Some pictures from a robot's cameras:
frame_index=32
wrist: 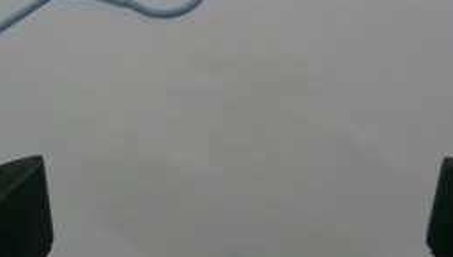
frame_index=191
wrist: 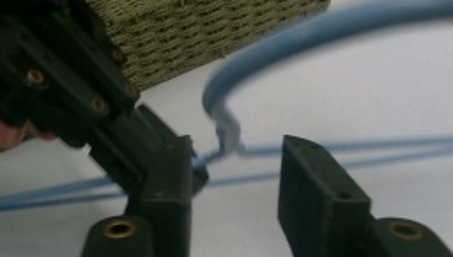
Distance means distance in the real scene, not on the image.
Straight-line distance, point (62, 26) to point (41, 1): 1.2 centimetres.
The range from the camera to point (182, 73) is 36.0 centimetres.
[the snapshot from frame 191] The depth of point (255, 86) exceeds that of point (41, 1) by 19.0 centimetres.
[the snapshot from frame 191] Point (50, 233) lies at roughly 25.4 centimetres from the camera.
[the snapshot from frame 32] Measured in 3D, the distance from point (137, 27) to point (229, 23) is 5.8 centimetres.
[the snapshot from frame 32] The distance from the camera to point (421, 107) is 20.1 centimetres.
